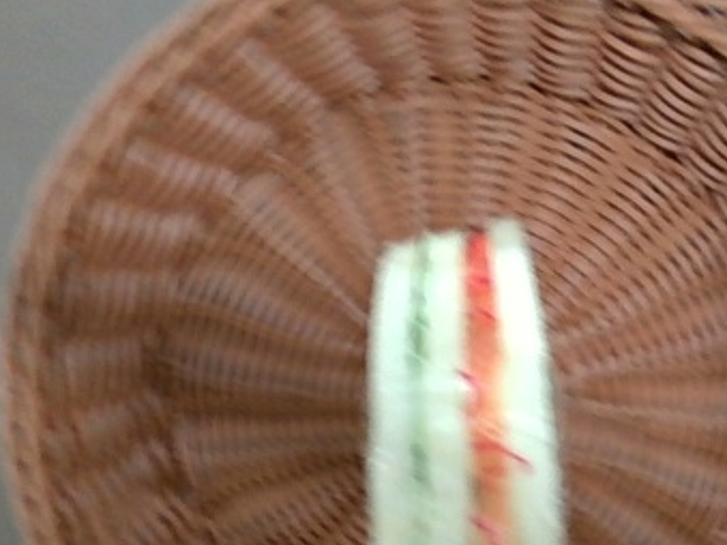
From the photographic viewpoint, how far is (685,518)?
283 mm

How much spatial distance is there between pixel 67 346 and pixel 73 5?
0.412 feet

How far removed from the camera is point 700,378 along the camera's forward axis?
0.280 m

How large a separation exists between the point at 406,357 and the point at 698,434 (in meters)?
0.117

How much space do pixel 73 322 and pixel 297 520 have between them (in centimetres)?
10.3

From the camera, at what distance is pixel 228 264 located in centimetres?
30.5

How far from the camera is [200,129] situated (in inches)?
11.13

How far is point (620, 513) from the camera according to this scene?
288 mm

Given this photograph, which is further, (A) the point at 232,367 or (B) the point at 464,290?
(A) the point at 232,367

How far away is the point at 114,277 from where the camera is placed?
28.9 centimetres

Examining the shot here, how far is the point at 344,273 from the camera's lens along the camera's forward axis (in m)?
0.301

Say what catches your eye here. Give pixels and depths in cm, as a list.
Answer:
- basket (187, 280): 30.7 cm
- sandwich (470, 492): 20.9 cm

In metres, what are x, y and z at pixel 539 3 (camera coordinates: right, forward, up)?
(0.053, 0.257, 0.080)

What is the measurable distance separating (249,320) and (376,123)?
0.083 meters

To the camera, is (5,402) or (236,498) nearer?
(5,402)

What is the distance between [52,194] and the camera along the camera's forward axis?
270 mm

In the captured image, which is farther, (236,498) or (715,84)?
(236,498)

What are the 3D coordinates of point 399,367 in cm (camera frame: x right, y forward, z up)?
(1.1, 24.1, -2.8)
